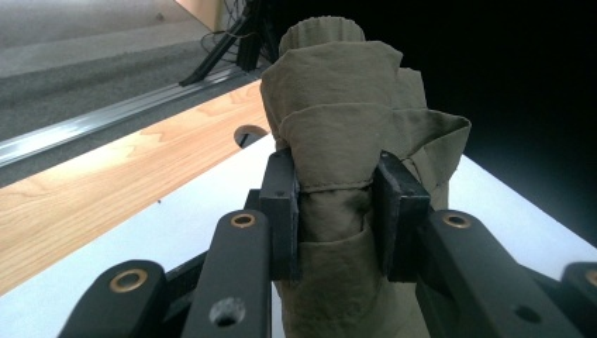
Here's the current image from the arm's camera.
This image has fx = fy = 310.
depth from camera for the garment seen at (x=337, y=141)
(in centimeters)
9.1 cm.
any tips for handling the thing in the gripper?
It's soft, folded fabric, so keep a steady grip on several layers and move it slowly so it doesn't slip or unfold.
In this picture, how far from the camera is pixel (x=342, y=175)? (in centimeters)
9.0 cm.
please estimate depth for pixel (x=44, y=127)
(in centimeters)
104.5 cm.
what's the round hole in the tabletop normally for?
It's normally used for passing cables through the desk.
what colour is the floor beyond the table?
The floor is grey.
